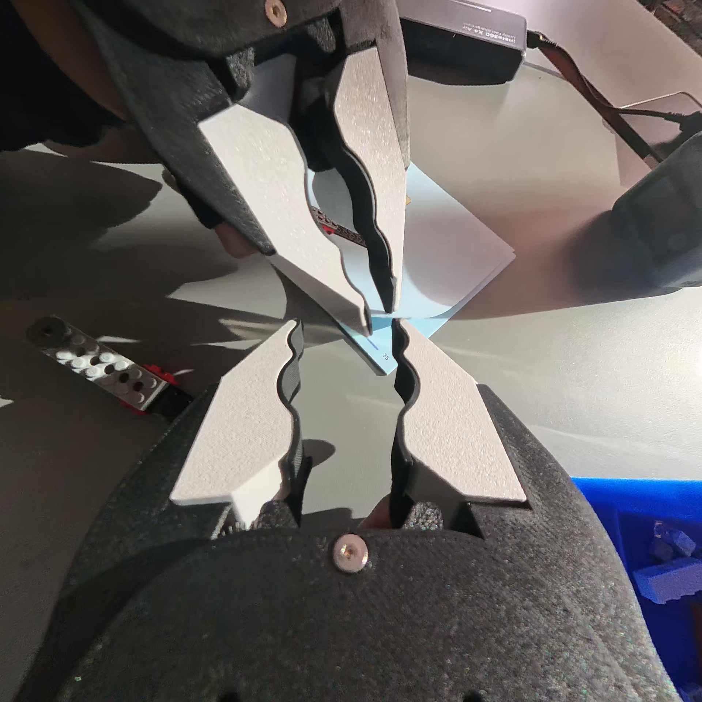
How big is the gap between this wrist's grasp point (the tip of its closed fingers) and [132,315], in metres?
0.119

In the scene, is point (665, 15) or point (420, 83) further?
point (665, 15)

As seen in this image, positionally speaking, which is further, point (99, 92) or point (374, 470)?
point (374, 470)

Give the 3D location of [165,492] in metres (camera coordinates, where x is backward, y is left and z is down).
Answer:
(-0.063, 0.040, 0.030)

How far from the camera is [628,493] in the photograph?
3.63 inches

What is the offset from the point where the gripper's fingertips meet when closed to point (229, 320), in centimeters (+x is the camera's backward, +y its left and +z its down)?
(-1.4, 6.7, -0.3)

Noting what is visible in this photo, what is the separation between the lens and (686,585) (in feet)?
0.444

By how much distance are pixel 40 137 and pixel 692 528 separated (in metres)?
0.371

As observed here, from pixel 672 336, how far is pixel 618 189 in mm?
124

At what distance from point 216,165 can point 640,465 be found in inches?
9.64

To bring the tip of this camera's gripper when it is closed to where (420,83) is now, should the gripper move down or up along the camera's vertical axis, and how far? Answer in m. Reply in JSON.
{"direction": "up", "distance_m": 0.212}

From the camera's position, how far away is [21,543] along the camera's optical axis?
12.5cm

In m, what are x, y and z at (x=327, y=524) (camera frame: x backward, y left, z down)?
(-0.139, 0.011, 0.082)

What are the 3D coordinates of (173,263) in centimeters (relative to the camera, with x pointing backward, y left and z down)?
(-17.4, 10.5, -5.2)

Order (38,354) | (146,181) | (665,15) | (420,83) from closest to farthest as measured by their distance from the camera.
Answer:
1. (38,354)
2. (146,181)
3. (420,83)
4. (665,15)

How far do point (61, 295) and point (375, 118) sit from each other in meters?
0.184

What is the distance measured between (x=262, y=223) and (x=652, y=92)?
41.7 centimetres

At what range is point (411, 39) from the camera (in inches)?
9.77

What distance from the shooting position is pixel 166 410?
5.55 inches

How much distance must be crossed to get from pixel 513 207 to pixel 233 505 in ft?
0.825

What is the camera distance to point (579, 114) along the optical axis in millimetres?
258

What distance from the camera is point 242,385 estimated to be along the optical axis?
0.092 meters

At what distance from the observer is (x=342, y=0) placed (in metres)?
0.092

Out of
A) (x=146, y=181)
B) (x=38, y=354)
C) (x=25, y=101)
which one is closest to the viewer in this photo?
(x=25, y=101)

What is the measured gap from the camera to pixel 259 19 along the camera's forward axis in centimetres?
8.0

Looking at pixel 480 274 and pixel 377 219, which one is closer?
pixel 377 219

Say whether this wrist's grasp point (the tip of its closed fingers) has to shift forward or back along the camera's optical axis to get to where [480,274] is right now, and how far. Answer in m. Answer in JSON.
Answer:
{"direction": "forward", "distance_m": 0.041}
